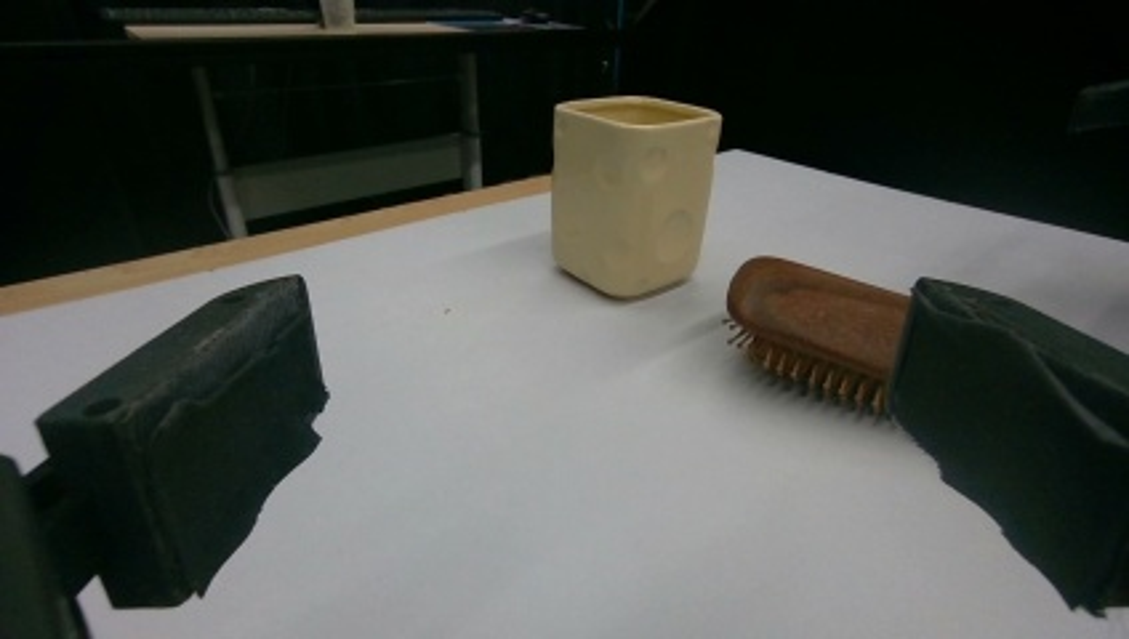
[request] Would the cup at column 632, row 142 make it through a 0.2 m-wide passage?
[reply] Yes
[request] What's the camera depth reading for the cup at column 632, row 142? (in meters) Answer in a sentence.
[reply] Seen from the camera, the cup at column 632, row 142 lies at a depth of 0.314 m.
